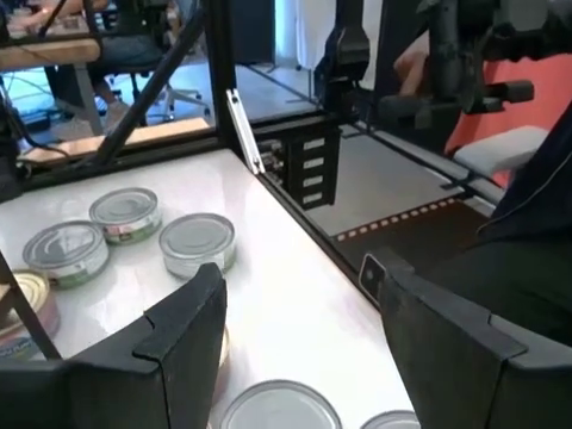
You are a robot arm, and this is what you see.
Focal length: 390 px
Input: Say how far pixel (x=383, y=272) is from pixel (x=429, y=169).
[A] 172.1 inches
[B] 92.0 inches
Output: B
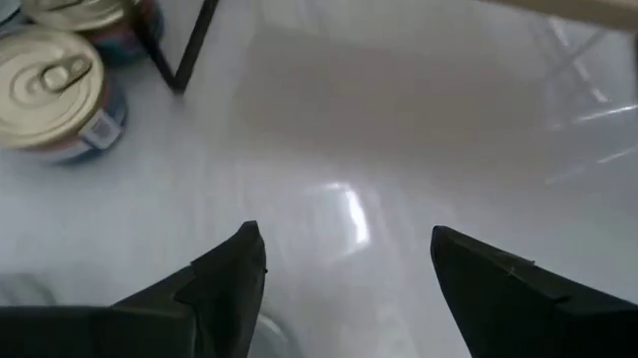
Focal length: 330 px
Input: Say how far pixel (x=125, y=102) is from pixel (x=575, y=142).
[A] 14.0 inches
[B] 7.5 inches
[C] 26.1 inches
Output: A
